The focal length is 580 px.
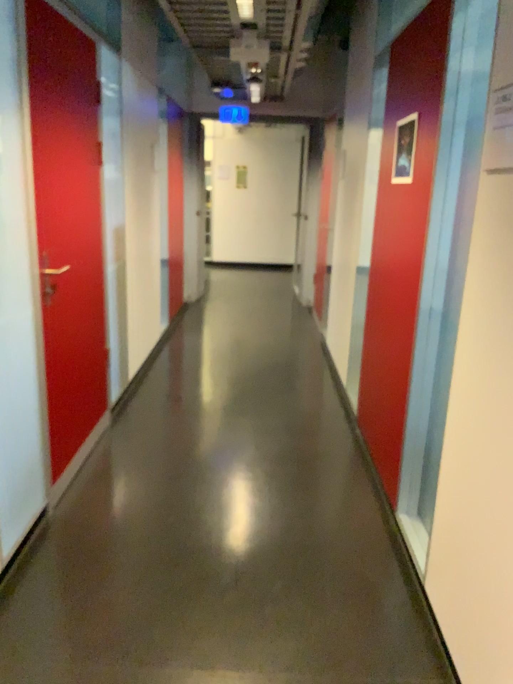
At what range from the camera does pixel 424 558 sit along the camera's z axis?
203cm

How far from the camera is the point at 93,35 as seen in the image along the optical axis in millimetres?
2762

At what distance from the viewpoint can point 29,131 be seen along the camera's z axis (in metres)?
2.04

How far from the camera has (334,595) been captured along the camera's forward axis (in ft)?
6.84

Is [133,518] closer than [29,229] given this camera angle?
No

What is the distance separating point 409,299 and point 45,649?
1934mm

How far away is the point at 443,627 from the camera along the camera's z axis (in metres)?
1.84

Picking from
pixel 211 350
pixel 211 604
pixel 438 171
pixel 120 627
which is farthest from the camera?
pixel 211 350

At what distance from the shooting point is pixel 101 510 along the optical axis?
8.37ft

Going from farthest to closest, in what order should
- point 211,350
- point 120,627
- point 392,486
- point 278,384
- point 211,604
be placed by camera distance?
point 211,350, point 278,384, point 392,486, point 211,604, point 120,627

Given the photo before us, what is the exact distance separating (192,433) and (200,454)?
29cm

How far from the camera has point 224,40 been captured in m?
3.89

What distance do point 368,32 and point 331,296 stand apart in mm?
1962

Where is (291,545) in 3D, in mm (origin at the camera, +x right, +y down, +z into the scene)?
(147, 864, 2367)

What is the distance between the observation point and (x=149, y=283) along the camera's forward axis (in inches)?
176

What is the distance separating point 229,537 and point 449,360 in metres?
1.14

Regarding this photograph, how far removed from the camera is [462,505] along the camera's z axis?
5.63ft

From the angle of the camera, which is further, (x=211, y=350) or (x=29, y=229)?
(x=211, y=350)

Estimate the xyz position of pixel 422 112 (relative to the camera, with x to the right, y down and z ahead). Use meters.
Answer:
(0.68, -0.91, 2.35)

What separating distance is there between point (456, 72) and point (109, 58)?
1817 millimetres

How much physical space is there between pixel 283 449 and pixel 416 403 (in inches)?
41.4

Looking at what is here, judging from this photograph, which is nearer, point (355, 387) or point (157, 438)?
point (157, 438)

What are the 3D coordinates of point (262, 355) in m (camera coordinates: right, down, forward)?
(0.05, 0.18, 4.91)
